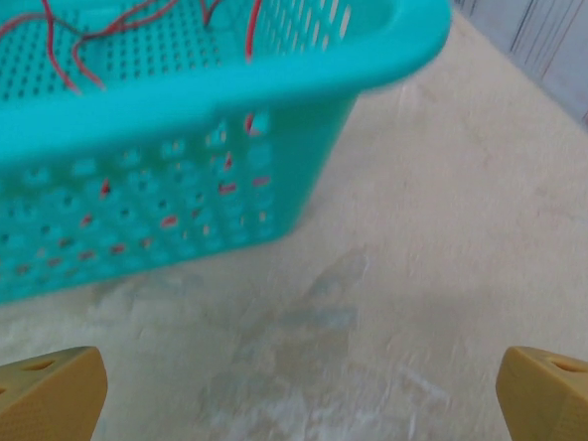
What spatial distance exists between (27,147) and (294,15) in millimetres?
132

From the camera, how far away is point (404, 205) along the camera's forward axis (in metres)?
0.191

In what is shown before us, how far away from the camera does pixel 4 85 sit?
0.254 meters

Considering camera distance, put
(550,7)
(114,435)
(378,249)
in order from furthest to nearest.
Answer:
(550,7), (378,249), (114,435)

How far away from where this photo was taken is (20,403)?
6.9 cm

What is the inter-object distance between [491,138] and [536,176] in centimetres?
3.3

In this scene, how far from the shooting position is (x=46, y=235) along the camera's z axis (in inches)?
4.53

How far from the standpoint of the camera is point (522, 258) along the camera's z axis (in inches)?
6.73

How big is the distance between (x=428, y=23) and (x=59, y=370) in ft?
0.355

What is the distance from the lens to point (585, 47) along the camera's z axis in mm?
287

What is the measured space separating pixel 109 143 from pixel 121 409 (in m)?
0.108

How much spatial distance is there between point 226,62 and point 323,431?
0.740 ft

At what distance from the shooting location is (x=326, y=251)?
0.176 meters

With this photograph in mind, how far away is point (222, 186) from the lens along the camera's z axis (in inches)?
4.70

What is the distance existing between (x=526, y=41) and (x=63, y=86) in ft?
1.198

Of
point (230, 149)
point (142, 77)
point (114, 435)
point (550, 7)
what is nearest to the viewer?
point (230, 149)

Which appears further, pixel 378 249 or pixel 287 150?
pixel 378 249

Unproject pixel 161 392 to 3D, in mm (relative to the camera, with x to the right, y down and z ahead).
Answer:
(-48, 62, 140)

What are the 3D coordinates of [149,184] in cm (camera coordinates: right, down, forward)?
(-3.9, -1.0, 10.6)

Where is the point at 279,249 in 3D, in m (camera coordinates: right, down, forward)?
(-0.006, 0.013, 0.176)

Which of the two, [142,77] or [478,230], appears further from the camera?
[142,77]

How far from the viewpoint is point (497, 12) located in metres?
0.360

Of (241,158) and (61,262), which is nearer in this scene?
(241,158)
